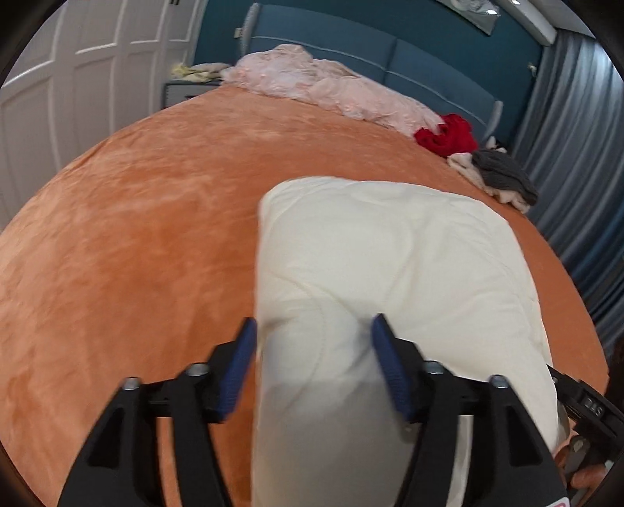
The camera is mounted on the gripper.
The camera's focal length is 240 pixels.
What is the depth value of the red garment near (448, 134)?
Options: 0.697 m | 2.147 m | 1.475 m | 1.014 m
1.014 m
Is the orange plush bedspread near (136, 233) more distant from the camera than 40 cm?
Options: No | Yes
No
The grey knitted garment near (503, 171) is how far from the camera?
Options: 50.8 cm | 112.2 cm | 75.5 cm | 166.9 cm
75.5 cm
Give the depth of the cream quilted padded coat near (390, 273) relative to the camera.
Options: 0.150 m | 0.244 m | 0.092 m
0.150 m
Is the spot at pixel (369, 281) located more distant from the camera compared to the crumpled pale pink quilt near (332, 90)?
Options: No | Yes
No
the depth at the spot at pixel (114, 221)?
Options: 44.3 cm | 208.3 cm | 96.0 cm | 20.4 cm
20.4 cm
